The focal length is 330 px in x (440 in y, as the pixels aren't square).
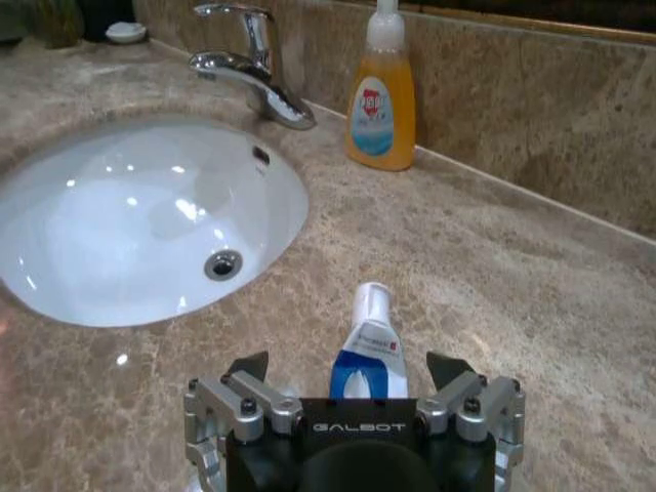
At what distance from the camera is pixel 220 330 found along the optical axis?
0.248 m

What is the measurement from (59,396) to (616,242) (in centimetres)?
46.9

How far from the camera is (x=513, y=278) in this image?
0.290 m

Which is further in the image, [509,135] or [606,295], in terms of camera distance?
[509,135]

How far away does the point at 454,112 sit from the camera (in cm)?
41.8

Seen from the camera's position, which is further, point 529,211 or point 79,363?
point 529,211

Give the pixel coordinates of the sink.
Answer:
(155,219)

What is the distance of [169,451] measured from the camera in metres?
0.186

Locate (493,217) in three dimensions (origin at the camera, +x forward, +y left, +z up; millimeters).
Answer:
(352, -173, 28)

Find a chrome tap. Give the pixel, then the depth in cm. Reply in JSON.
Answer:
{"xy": [247, 64], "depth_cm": 48.6}

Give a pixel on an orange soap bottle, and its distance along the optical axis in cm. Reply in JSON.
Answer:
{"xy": [381, 101], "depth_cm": 39.5}

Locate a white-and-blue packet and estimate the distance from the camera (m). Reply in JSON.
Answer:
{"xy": [368, 345], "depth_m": 0.198}

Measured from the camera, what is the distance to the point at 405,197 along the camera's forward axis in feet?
1.251

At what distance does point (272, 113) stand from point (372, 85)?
19.8cm

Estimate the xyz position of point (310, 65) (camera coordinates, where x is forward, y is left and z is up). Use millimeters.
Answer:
(576, 36, 244)

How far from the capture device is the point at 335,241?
32.5 cm

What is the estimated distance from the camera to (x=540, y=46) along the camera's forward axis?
0.342 metres

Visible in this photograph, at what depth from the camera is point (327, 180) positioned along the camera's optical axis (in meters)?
0.409

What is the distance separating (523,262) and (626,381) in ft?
0.336

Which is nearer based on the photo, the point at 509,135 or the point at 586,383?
the point at 586,383

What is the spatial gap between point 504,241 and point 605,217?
11.4cm
